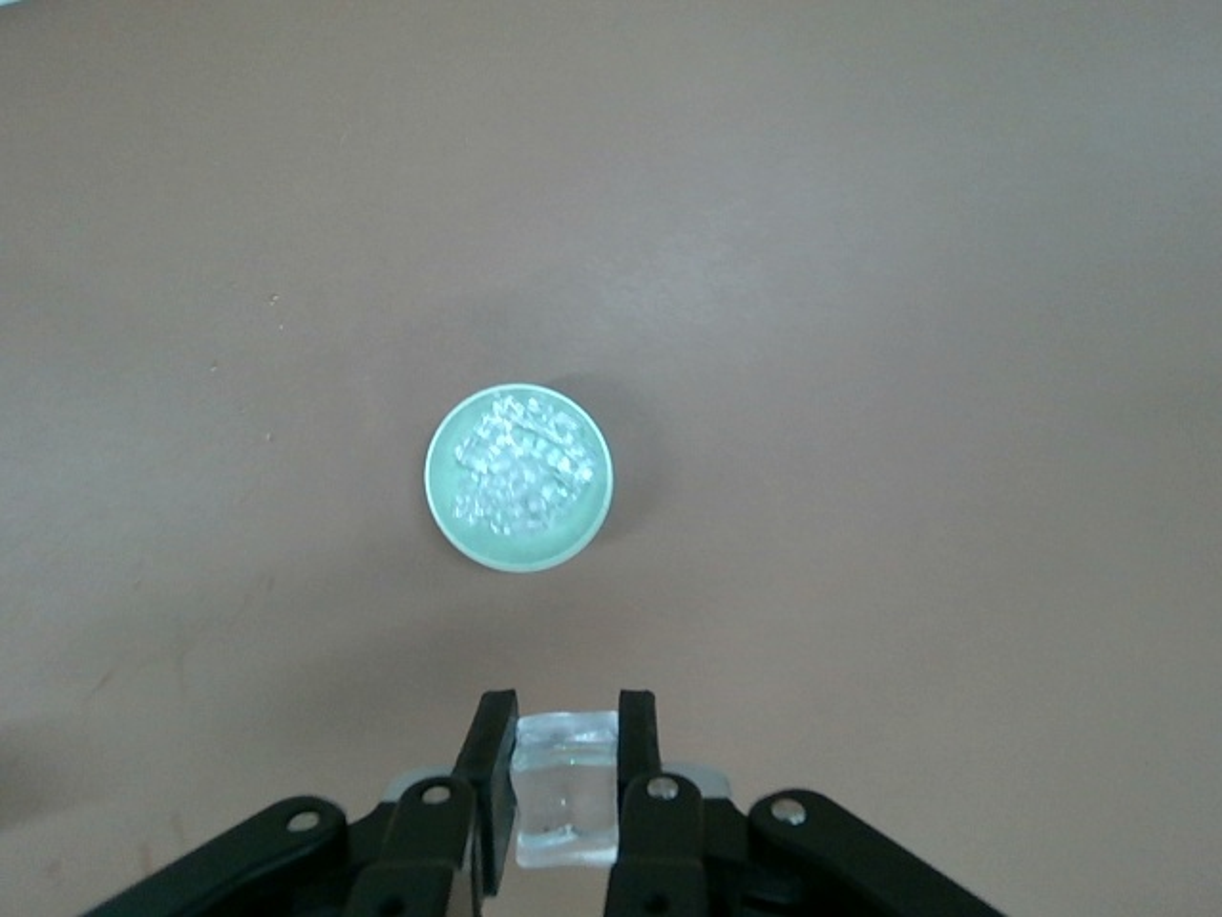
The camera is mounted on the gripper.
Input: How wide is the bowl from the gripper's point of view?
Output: 13.6cm
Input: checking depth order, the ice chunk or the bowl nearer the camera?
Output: The ice chunk
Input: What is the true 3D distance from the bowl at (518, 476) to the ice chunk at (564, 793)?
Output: 41.6cm
